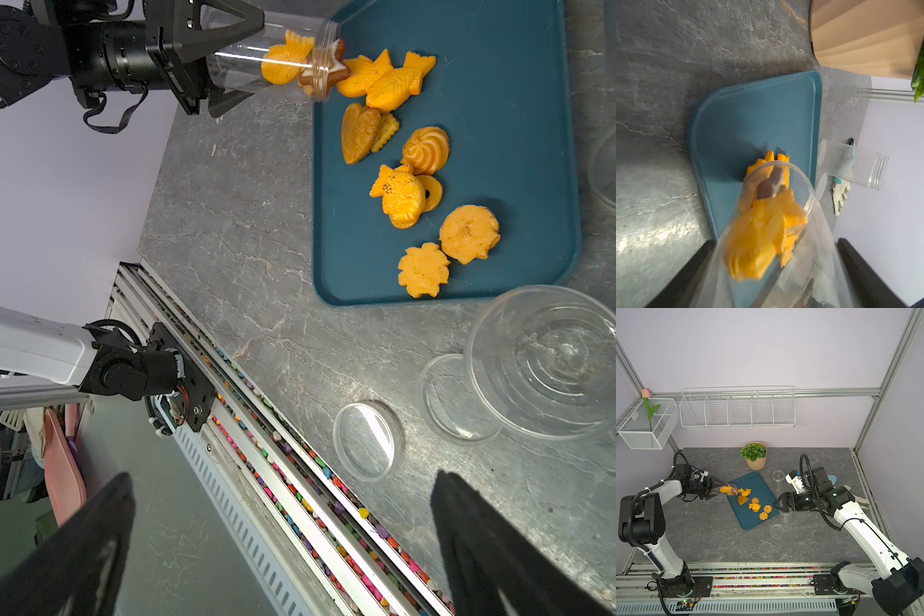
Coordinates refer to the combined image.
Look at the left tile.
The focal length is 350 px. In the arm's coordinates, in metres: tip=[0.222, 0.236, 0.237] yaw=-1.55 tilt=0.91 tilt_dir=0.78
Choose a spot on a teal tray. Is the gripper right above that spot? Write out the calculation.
Teal tray: at (506, 133)
Where the gripper would land: (483, 406)
Error right in the picture ≈ 0.032 m
Error up in the picture ≈ 0.195 m
Picture right, in the arm's axes = (cos(yaw), sin(yaw)) = (cos(-1.55), sin(-1.55)) = (0.021, -1.000)
Picture up, in the arm's axes = (-sin(yaw), cos(yaw)) = (1.000, 0.021)
Move = error right * picture right + error up * picture up = 0.032 * (0.021, -1.000) + 0.195 * (1.000, 0.021) = (0.196, -0.028) m
Target = tip + move = (0.222, 0.236) + (0.196, -0.028) = (0.418, 0.208) m
Length of the move = sqrt(0.196^2 + (-0.028)^2) = 0.198 m
Lined up (within 0.02 m)? 0.198 >= 0.02, so no
